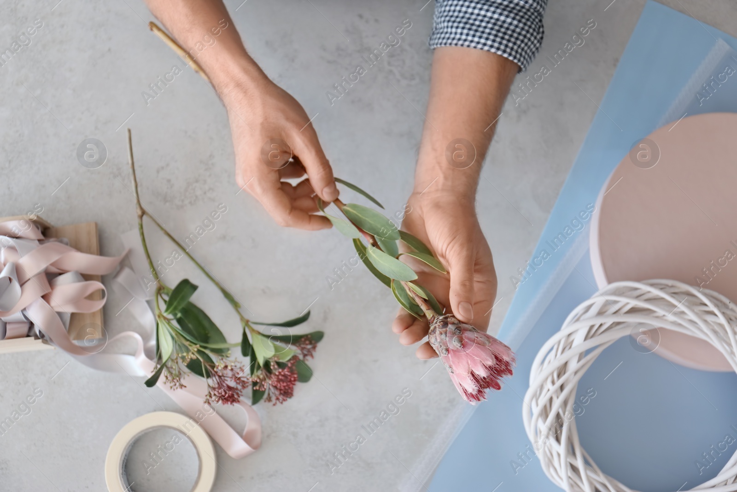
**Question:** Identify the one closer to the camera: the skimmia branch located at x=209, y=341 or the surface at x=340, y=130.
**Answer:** The nearer to the camera, of the skimmia branch located at x=209, y=341 and the surface at x=340, y=130, is the skimmia branch located at x=209, y=341.

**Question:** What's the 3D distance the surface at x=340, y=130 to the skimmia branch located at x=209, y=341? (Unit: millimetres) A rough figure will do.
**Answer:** The skimmia branch located at x=209, y=341 lies at a distance from the surface at x=340, y=130 of about 322 mm.

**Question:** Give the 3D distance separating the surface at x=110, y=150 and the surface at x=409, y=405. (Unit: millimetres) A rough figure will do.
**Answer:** As the crow flies, the surface at x=110, y=150 to the surface at x=409, y=405 is 509 mm.

